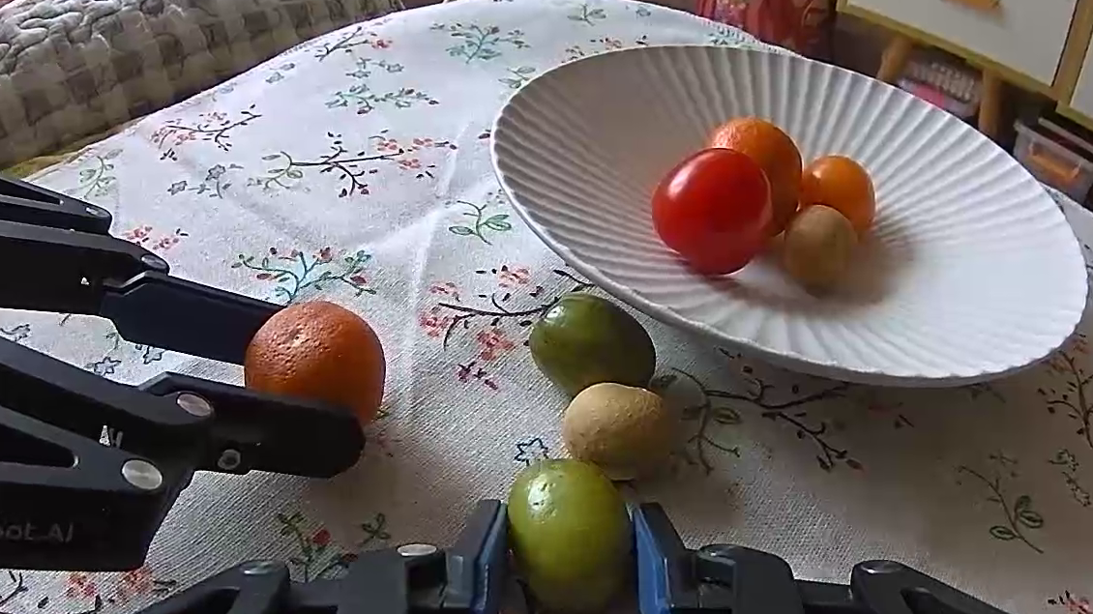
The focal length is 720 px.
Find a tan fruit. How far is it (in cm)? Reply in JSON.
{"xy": [615, 428], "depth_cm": 16.5}
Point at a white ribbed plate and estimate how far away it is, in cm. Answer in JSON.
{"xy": [990, 296], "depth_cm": 20.3}
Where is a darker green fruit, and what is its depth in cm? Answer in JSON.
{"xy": [591, 341], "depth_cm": 18.2}
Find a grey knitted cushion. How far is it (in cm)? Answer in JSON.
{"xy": [119, 35], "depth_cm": 32.4}
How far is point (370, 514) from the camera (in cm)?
16.5
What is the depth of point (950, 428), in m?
0.19
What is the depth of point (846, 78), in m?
0.29
